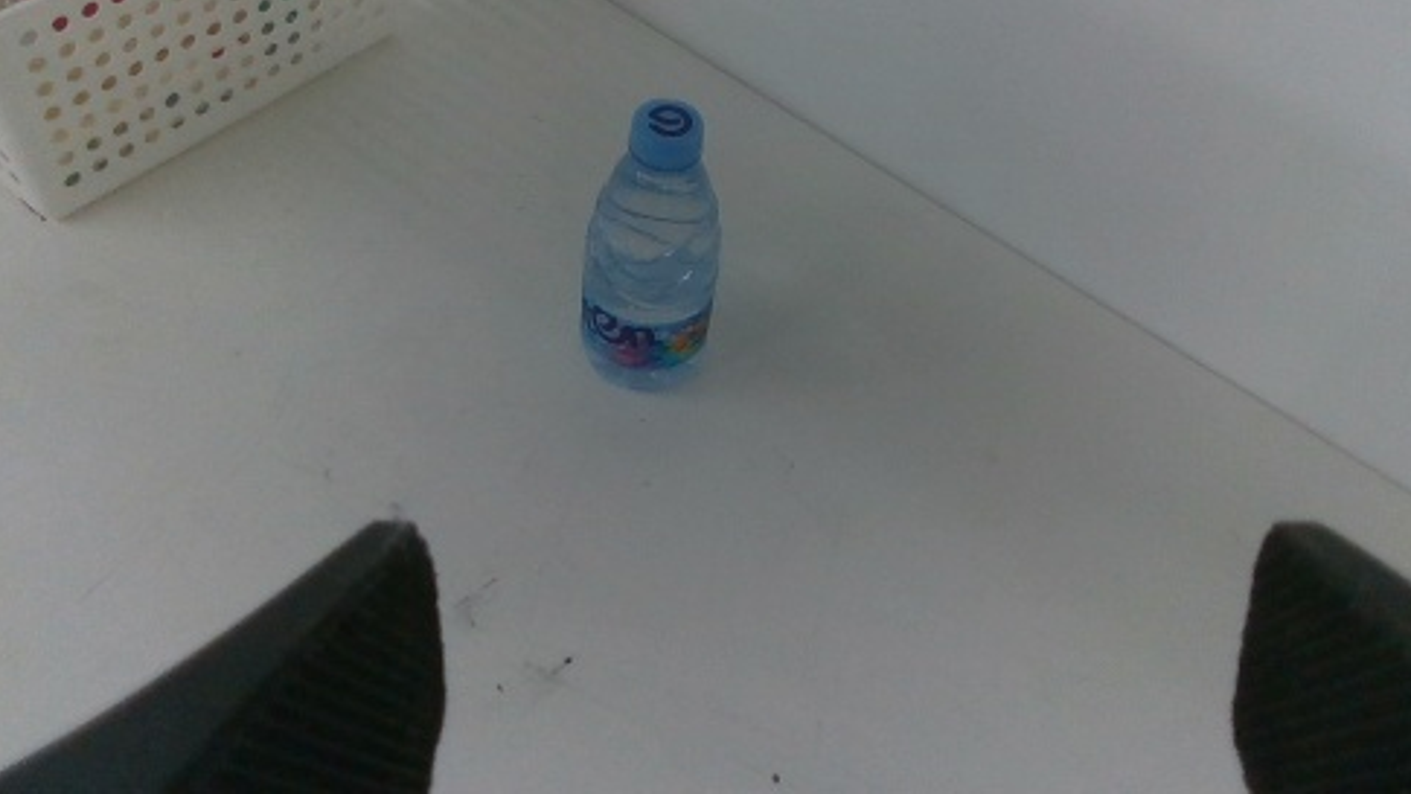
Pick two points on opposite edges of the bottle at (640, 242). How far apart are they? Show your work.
Physical size ≈ 5.8 cm
Opposite edges: (589, 237), (717, 250)
Size in pixels = √((717 − 589)² + (250 − 237)²) = 129 px
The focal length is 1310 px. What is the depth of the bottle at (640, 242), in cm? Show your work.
Depth = focal length × physical size / size in pixels = 1310 × 5.8 / 129 = 58.9 cm
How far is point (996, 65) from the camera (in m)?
0.709
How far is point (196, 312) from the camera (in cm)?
66.4
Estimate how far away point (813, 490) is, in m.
0.663
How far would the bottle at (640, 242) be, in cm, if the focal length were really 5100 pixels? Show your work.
Depth = focal length × physical size / size in pixels = 5100 × 5.8 / 129 = 229.3 cm
